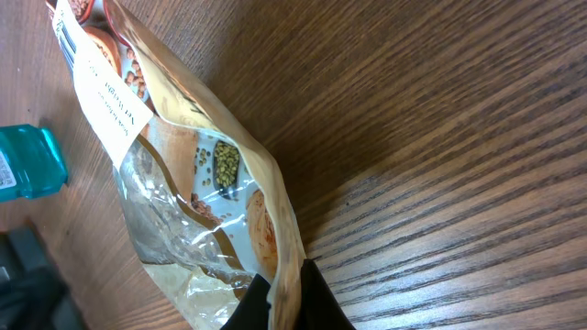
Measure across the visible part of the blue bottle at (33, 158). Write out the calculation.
True span ≈ 7.0 cm
Edge pixels: (33, 126), (33, 197)
Span in the image = 197 - 126 = 71 px
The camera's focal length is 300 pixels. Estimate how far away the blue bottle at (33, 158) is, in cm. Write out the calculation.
Distance from the camera = focal length × true span / span in the image = 300 × 7.0 / 71 = 29.6 cm
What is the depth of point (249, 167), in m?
0.077
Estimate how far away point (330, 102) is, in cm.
11.6
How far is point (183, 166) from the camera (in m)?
0.090
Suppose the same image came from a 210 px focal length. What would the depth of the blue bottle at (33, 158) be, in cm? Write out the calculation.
Distance from the camera = focal length × true span / span in the image = 210 × 7.0 / 71 = 20.7 cm
